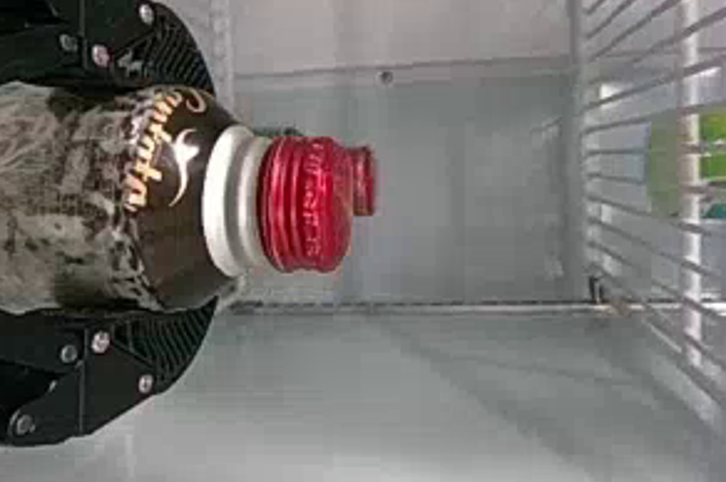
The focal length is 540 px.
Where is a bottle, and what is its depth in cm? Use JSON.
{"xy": [120, 200], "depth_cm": 13.3}
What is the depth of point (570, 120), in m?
0.426
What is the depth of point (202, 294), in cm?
15.5
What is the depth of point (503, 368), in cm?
29.4
